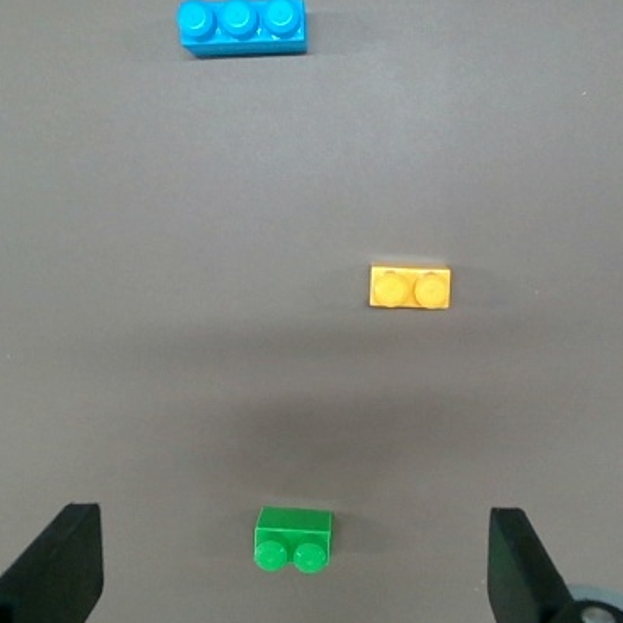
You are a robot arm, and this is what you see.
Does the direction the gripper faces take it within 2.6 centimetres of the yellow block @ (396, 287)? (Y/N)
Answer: N
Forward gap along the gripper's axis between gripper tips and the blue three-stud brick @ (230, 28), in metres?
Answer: Still 0.340 metres.
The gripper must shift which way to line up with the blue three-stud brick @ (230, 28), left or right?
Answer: Should be left.
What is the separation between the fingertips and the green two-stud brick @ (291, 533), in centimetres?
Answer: Approximately 41.4 centimetres.
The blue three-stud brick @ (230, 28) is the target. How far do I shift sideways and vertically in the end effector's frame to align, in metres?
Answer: It's 0.071 metres to the left and 0.215 metres up in the gripper's frame.
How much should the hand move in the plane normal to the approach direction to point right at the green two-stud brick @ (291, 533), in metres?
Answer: Aligning the claw with the green two-stud brick @ (291, 533) in the end effector's frame takes 0.031 metres to the left and 0.188 metres down.
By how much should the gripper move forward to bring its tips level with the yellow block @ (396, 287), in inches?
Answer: Roughly 13.8 inches.
